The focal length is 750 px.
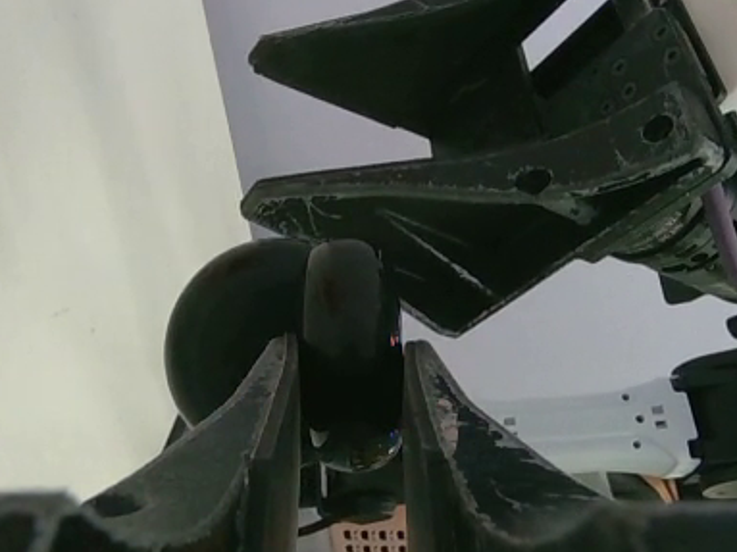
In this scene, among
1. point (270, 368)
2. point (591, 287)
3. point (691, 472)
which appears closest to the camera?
point (270, 368)

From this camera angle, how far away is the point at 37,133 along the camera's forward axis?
34.5cm

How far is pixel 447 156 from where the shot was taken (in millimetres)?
276

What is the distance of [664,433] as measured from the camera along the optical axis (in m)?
0.522

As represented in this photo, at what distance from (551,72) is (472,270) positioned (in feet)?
0.255

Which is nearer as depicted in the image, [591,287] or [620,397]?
[620,397]

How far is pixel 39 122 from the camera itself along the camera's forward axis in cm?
34.6

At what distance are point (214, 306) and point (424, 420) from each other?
67 mm

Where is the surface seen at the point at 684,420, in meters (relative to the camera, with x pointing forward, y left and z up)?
(0.524, -0.219, -0.100)

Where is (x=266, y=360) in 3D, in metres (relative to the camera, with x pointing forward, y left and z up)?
(0.127, 0.017, -0.014)

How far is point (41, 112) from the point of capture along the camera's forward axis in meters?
0.349

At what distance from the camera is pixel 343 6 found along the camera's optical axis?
2.326ft

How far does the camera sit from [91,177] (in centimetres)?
39.8

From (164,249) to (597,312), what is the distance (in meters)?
0.495

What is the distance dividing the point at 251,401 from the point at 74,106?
326mm

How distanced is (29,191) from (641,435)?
16.41 inches

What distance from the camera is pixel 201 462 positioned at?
0.282 ft

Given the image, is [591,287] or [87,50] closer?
[87,50]

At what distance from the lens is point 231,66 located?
731 millimetres

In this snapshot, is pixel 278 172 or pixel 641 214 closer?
pixel 641 214

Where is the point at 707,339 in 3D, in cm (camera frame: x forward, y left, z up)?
(82.2, -37.0, -6.9)

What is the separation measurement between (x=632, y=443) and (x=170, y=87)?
0.415 metres

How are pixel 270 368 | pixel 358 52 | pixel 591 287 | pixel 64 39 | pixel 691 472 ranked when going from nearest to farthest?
pixel 270 368 → pixel 358 52 → pixel 64 39 → pixel 691 472 → pixel 591 287
